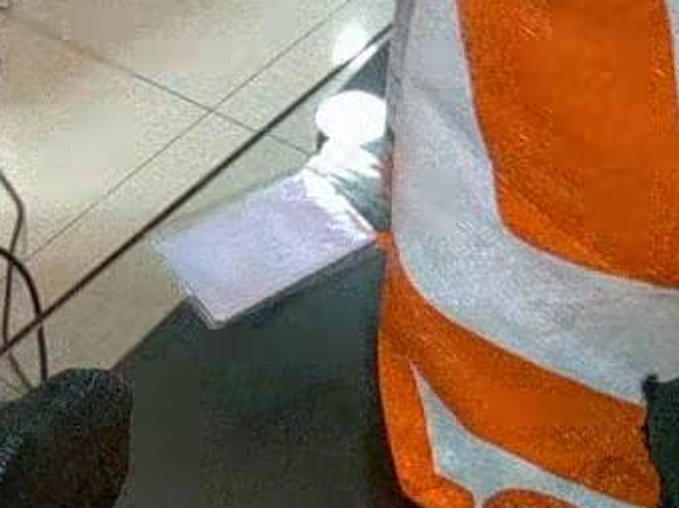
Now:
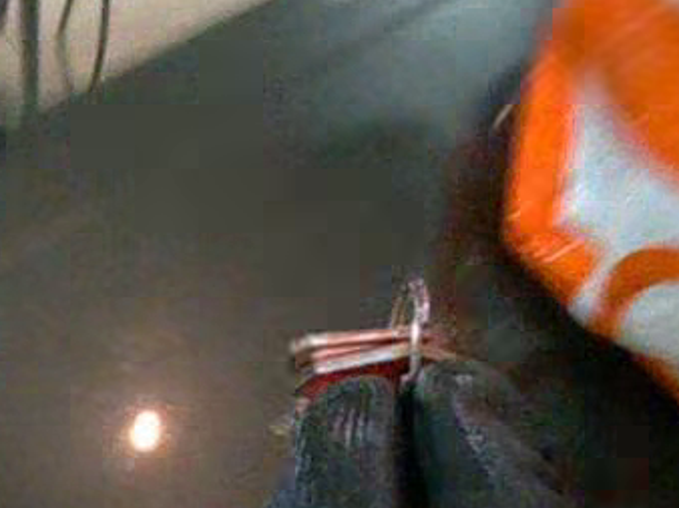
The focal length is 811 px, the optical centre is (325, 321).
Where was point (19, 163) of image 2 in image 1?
out of view
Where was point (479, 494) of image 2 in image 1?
on the gripper
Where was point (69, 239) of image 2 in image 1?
out of view
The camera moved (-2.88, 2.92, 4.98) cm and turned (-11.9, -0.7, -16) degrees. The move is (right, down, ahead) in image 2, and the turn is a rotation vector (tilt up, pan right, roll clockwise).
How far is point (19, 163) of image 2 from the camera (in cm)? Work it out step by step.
Same point in image 1: out of view, so can't triangulate
Estimated depth ≈ 22.5 cm
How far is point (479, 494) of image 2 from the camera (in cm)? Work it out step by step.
Same point in image 1: it moves with the camera, so can't triangulate
Estimated depth ≈ 6.9 cm
